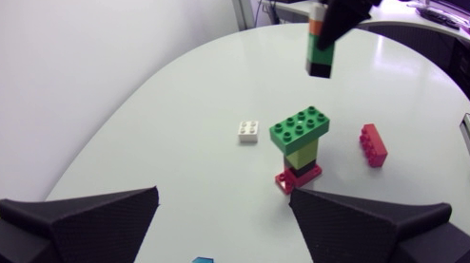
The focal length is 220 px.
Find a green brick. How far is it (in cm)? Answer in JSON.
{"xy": [293, 133], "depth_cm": 21.5}
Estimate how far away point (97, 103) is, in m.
0.535
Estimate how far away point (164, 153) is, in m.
0.396
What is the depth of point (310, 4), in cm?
94.4
